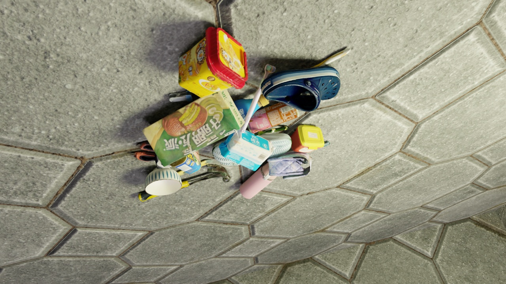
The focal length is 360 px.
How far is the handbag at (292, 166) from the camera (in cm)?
117.7
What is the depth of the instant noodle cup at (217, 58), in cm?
77.5
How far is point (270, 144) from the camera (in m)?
1.068
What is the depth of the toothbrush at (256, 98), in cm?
91.1
